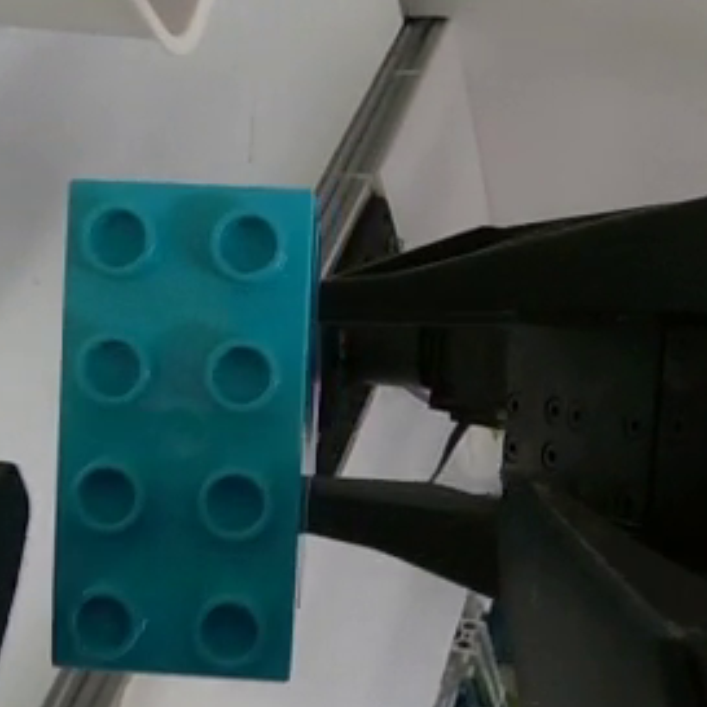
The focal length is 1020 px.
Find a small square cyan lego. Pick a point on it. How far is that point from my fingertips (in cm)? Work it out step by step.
Where the fingertips would meet: pixel (248, 493), depth ≈ 14.9 cm
Small square cyan lego: pixel (190, 278), depth ≈ 12.7 cm
Ahead = object depth - fingertip depth = 12.7 - 14.9 = -2.2 cm
Right of the fingertips ≈ -0.6 cm
Down from the fingertips ≈ -2.9 cm
Straight-line distance = sqrt(ahead^2 + right^2 + down^2) = sqrt((-2.2)^2 + (-0.6)^2 + (-2.9)^2) = 3.7 cm
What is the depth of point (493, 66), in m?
0.802
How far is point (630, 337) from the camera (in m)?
0.198
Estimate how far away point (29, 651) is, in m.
0.426
